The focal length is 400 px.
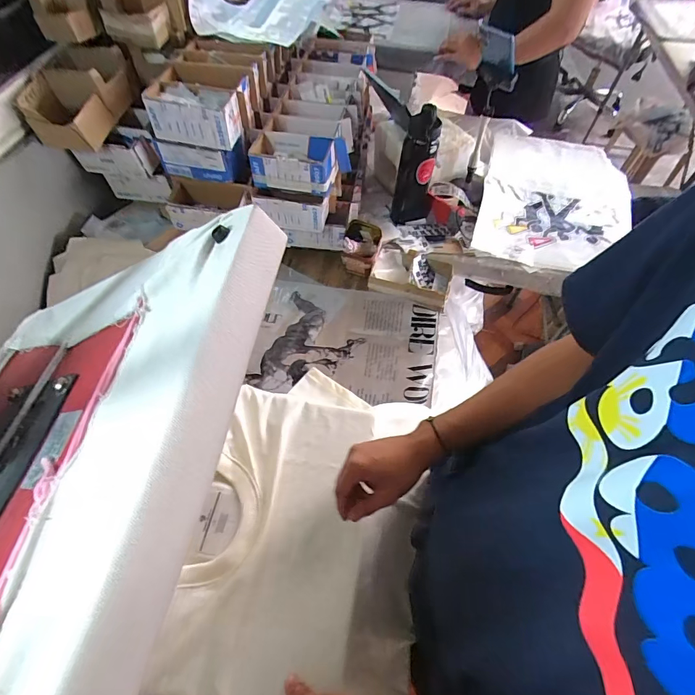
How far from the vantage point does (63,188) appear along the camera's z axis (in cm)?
85.3

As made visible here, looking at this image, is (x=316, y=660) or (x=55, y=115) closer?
(x=316, y=660)

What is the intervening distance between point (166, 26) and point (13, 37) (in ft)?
0.896

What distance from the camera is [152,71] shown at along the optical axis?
83.3 cm

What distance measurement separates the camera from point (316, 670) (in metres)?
0.491

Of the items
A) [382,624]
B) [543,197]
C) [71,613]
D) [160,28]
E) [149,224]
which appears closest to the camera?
[71,613]

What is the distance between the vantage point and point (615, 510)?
218 mm

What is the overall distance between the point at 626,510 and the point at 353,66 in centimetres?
109.8

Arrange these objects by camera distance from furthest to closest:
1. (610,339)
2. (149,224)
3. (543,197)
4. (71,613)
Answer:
(543,197), (149,224), (610,339), (71,613)

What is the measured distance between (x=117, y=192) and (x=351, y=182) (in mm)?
553

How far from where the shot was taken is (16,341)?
525 millimetres

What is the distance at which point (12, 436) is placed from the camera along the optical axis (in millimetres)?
352

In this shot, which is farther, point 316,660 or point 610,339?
point 316,660

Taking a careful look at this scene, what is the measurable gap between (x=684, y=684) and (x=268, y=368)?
0.727m

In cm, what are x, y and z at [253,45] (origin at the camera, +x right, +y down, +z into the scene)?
(-19.9, -64.0, 84.8)

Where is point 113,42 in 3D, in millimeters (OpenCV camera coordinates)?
(-458, -598, 784)

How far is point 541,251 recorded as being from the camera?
0.981 meters

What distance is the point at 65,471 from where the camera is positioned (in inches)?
10.13

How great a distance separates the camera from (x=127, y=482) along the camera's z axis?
239 mm

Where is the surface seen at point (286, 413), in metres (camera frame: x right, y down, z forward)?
(-0.097, 0.104, 0.629)

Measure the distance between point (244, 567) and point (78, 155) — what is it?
87.6 centimetres

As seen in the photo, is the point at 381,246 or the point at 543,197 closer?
the point at 381,246

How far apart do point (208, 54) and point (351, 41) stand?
440mm
